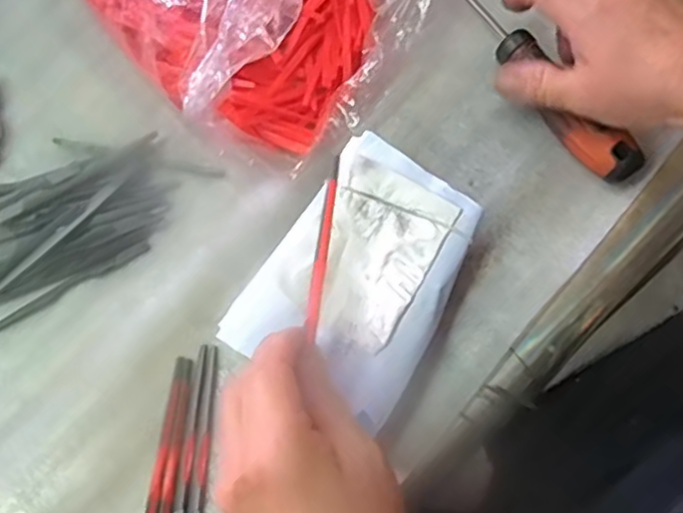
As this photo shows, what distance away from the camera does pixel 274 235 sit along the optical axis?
36.7 cm

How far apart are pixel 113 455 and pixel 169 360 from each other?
0.182 feet

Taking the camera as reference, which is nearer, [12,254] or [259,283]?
[259,283]

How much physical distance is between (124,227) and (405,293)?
16.9 cm

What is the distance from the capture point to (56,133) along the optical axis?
39.7 centimetres

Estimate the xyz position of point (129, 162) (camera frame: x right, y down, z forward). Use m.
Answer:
(-0.125, -0.055, 0.382)

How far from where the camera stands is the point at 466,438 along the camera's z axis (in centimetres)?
34.5

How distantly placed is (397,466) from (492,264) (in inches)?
4.84

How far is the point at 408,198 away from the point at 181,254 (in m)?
0.13

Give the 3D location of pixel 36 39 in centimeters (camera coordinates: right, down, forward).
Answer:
(-19.4, -13.8, 41.2)

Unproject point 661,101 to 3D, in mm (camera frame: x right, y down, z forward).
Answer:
(153, -74, 310)

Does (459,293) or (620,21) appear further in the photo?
(459,293)

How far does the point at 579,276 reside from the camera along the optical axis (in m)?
0.37

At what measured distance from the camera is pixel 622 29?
31.5 cm

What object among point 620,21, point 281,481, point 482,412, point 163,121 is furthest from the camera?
point 163,121

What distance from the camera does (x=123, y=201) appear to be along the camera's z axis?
0.38m

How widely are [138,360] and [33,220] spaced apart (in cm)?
10.5

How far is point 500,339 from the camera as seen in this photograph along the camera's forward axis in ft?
1.17

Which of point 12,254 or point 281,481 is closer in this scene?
point 281,481

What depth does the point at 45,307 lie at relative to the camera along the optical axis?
1.197 feet

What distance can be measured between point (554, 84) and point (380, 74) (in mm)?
96

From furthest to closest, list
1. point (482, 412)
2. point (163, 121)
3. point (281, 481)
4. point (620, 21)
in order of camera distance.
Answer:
point (163, 121)
point (482, 412)
point (620, 21)
point (281, 481)

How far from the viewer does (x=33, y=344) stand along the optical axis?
359mm
